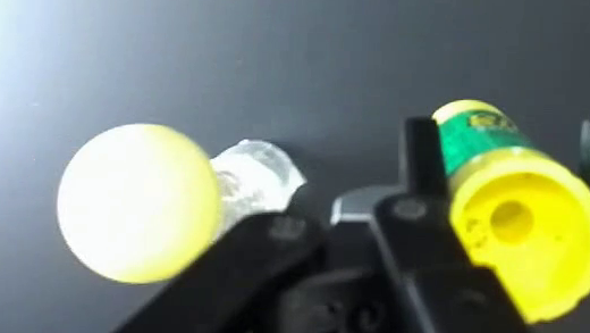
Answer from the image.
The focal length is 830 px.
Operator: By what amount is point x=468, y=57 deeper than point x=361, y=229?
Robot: approx. 0.375 m
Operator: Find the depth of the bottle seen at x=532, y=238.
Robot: approx. 0.160 m
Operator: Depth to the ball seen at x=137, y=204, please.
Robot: approx. 0.378 m
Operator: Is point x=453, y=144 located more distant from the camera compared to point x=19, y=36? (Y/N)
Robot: N
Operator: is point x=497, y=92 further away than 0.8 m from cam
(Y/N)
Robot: N
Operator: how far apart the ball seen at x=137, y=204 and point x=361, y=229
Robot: approx. 0.259 m
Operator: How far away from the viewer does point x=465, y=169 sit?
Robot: approx. 0.153 m
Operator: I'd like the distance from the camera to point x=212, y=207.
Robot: approx. 0.390 m
